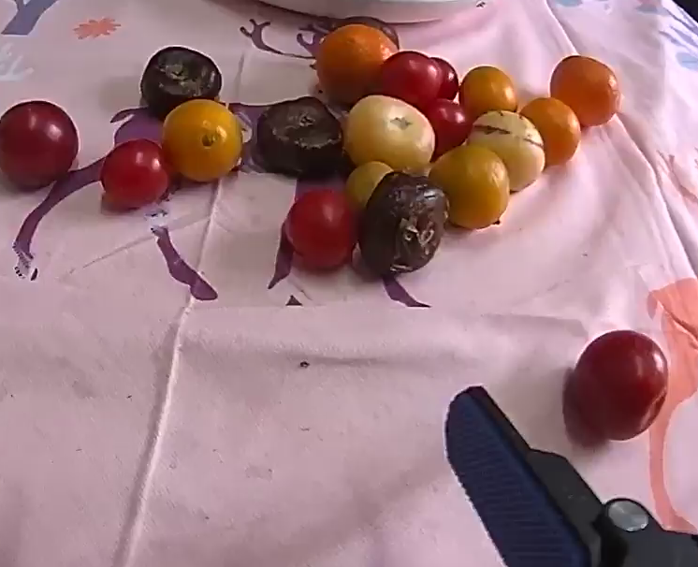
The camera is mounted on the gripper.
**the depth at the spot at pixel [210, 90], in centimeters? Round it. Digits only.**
28

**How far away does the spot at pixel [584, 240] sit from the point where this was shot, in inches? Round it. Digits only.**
11

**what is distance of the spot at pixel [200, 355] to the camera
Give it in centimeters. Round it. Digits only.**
19

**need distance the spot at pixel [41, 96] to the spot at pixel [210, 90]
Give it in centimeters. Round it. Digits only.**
10

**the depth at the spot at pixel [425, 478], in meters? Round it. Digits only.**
0.18

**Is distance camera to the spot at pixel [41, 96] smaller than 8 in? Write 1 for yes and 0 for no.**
0

